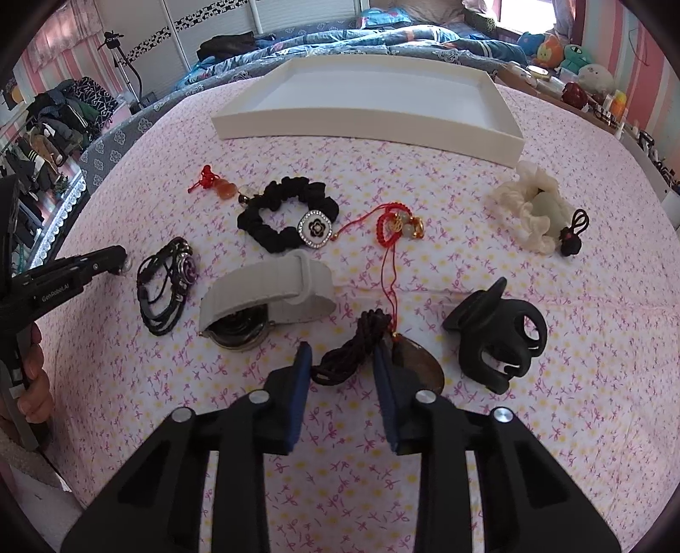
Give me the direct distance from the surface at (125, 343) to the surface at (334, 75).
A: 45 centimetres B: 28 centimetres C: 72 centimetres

A

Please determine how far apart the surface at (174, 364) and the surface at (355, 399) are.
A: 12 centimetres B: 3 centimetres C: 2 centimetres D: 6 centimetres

A

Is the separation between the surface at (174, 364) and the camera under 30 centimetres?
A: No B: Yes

B

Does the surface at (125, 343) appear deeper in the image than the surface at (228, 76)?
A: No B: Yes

A

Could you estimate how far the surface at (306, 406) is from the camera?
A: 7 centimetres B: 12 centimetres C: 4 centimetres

B

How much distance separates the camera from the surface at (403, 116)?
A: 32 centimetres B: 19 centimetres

B

